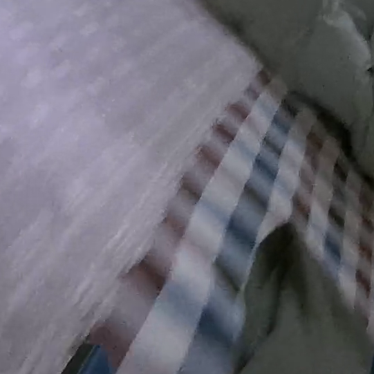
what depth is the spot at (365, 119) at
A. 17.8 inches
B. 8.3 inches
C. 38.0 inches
A. 17.8 inches
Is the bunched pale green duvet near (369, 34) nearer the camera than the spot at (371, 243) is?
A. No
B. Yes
A. No
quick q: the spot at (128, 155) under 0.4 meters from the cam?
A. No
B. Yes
B. Yes
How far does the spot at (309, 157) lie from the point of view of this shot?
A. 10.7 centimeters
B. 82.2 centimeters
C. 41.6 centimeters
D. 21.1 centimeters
C. 41.6 centimeters
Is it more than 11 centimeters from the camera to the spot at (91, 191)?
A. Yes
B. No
A. Yes
